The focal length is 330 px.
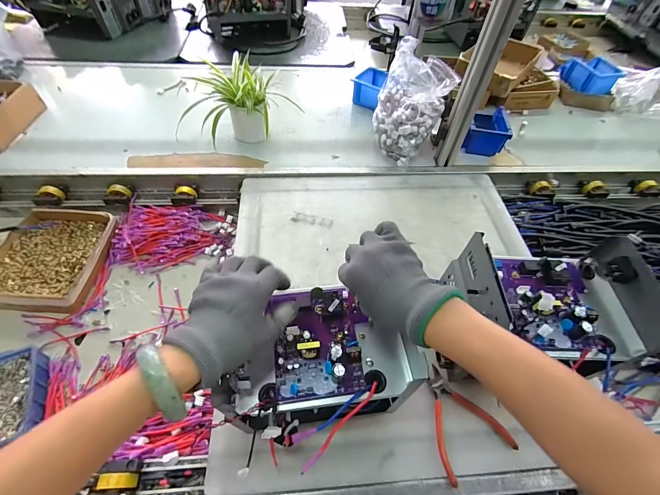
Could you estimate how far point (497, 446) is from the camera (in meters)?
0.460

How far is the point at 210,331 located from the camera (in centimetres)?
29.2

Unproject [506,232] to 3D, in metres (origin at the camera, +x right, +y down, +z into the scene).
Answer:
(0.370, -0.031, 0.684)

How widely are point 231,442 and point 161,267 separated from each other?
402 mm

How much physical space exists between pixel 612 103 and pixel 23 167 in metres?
1.590

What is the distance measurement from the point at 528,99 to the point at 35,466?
4.028 feet

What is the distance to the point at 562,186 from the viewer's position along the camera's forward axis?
845 millimetres

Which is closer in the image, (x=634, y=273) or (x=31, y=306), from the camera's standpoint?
(x=634, y=273)

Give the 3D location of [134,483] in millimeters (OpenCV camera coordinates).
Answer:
(-269, 324, 448)

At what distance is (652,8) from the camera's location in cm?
138.2

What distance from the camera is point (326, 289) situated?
0.422 meters

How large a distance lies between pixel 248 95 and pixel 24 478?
697mm

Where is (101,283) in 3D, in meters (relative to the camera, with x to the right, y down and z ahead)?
(-0.477, 0.075, 0.680)

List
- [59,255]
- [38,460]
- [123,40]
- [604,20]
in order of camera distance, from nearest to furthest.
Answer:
[38,460] < [59,255] < [123,40] < [604,20]

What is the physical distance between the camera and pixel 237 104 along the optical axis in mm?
760

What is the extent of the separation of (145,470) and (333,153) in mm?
712

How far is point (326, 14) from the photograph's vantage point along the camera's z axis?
4.400 feet

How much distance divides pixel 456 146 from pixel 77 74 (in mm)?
1420

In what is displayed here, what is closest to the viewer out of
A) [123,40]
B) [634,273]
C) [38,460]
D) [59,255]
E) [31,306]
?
[38,460]

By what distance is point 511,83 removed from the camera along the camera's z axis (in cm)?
90.1

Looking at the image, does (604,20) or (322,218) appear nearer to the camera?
(322,218)

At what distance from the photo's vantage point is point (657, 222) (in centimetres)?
76.6

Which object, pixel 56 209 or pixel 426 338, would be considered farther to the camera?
pixel 56 209
